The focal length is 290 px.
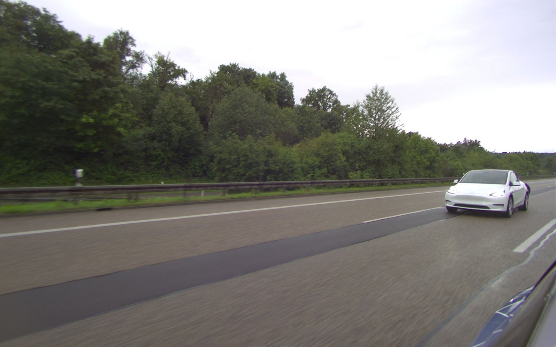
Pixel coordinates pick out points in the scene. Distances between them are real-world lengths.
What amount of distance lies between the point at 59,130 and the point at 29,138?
2.71 m

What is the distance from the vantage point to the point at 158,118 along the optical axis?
31343mm

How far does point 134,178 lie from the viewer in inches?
1112

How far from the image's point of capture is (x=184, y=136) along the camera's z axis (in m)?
30.9

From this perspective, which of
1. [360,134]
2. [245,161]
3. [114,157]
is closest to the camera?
[245,161]

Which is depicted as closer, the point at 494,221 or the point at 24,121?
the point at 494,221

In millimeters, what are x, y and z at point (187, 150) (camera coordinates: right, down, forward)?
(-9892, -2182, 32699)

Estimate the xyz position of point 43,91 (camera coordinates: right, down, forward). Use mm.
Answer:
(-18125, -5949, 22563)

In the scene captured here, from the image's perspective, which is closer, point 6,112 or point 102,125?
point 6,112

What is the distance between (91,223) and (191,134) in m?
25.2

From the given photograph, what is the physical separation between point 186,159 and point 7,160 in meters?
15.4

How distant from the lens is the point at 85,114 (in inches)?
977

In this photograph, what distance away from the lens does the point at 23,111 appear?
69.3 feet

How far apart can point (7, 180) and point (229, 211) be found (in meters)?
22.3

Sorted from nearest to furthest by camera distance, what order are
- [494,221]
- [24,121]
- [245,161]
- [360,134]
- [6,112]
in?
[494,221] → [245,161] → [6,112] → [24,121] → [360,134]

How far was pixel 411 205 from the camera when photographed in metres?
12.5

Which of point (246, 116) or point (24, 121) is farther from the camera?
point (246, 116)

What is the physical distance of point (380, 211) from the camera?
10558 millimetres

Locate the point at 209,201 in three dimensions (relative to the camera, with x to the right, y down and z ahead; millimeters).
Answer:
(-2892, 1340, 12757)

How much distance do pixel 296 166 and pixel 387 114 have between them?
43.7 feet

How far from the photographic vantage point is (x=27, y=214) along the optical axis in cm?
877

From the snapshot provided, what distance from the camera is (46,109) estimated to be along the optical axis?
2201cm

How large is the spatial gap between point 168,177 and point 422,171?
30.4 meters
